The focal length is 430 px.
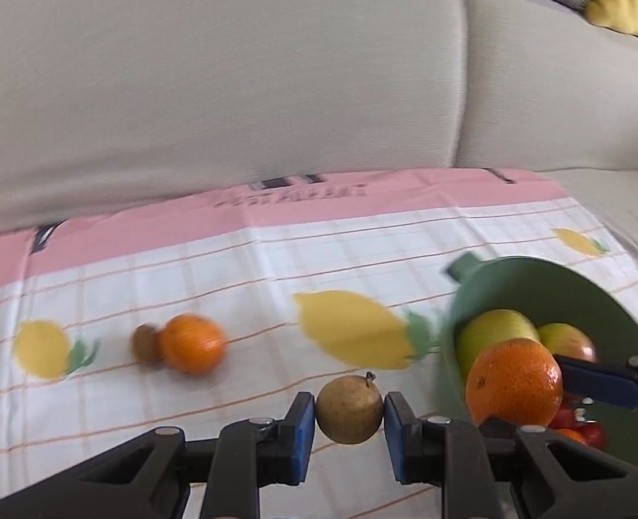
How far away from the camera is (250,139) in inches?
19.24

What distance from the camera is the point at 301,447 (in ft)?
0.347

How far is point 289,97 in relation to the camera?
0.483m

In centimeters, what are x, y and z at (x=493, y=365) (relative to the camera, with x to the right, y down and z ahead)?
(7.3, 4.4, 16.7)

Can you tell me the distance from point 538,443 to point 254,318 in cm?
27.0

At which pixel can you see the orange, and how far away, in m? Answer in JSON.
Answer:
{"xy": [514, 389], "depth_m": 0.157}

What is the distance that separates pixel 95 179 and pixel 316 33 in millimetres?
302

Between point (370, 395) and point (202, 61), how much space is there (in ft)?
1.377

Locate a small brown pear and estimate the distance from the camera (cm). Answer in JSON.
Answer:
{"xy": [350, 408], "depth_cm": 13.7}

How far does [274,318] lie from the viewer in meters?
0.334

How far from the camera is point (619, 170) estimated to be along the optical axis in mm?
753

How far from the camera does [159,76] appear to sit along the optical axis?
42.0 centimetres

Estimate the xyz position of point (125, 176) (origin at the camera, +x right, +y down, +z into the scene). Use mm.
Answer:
(-220, -97, 451)

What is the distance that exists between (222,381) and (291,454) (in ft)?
0.675

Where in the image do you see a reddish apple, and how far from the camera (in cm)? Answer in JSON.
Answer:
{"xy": [569, 336], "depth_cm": 28.6}

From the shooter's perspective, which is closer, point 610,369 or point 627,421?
point 610,369

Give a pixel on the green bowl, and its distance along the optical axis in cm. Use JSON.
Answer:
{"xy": [635, 336], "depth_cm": 28.0}

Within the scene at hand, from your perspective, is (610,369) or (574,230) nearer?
(610,369)

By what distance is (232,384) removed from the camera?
0.292 metres

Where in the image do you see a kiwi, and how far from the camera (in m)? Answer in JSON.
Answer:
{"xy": [146, 344], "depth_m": 0.286}

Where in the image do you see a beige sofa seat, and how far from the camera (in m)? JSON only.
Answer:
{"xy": [618, 192], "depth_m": 0.630}

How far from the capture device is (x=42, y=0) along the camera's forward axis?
339mm

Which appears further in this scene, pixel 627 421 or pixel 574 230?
pixel 574 230
